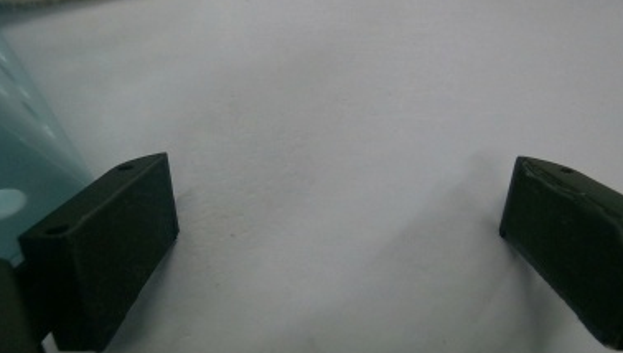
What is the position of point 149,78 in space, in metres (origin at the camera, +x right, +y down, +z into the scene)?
(-0.054, -0.033, 0.121)

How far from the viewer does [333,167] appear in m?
0.107

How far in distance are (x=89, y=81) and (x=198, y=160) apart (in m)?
0.050

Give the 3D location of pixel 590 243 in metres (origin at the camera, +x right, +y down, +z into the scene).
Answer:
(0.050, 0.012, 0.063)

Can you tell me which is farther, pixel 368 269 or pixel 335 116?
pixel 335 116

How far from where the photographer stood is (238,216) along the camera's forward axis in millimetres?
100

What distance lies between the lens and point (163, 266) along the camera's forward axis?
0.094m

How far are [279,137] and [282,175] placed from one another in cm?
1.3

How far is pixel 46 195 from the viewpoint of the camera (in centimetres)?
8.3

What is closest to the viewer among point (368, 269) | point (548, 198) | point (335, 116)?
point (548, 198)

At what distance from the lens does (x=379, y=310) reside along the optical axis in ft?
0.295

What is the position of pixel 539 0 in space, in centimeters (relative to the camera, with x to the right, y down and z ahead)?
(9.0, -6.9, 14.0)

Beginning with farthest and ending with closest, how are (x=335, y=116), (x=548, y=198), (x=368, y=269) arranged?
(x=335, y=116)
(x=368, y=269)
(x=548, y=198)

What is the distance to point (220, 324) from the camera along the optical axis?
0.088m

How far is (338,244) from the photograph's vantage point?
3.83 inches

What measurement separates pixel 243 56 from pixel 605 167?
123 mm

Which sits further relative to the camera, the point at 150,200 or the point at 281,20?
the point at 281,20

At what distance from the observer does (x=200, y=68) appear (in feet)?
0.403

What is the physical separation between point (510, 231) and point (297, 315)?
0.060 meters

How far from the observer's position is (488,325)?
89 mm

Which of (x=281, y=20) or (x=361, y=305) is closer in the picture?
(x=361, y=305)

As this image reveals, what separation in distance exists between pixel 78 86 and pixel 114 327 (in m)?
0.089

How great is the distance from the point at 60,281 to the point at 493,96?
0.128 metres
